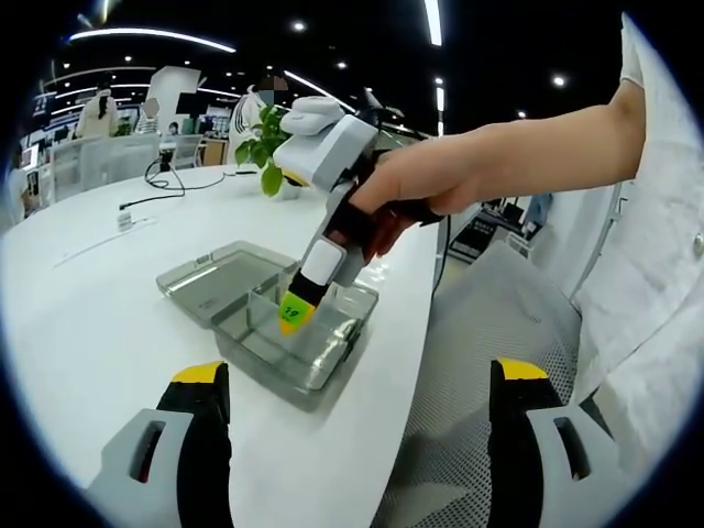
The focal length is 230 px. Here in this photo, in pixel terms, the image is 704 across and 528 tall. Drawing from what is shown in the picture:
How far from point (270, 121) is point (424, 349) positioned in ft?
2.431

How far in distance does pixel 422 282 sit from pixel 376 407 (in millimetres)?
304

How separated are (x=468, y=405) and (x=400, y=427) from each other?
2.67 inches

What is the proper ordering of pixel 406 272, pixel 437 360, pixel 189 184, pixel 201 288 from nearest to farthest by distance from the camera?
pixel 201 288, pixel 437 360, pixel 406 272, pixel 189 184

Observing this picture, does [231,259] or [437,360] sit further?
[231,259]

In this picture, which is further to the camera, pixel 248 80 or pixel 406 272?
pixel 248 80

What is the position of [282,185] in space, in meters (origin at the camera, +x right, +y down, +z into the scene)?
(-0.231, -0.240, 0.661)

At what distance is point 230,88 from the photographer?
3.584 meters

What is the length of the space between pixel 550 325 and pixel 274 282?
0.310 metres

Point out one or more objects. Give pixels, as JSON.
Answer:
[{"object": "tabletop", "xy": [100, 286]}]

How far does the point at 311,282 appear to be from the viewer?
16.7 centimetres

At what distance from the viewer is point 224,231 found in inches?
16.51

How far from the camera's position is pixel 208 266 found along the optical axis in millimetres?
271

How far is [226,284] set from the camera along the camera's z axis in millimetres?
251

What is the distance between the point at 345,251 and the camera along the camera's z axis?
0.162m

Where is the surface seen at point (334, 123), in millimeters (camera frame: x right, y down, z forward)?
(-17, -108, 155)

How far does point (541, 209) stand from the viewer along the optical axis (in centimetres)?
203.6

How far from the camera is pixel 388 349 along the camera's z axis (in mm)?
269
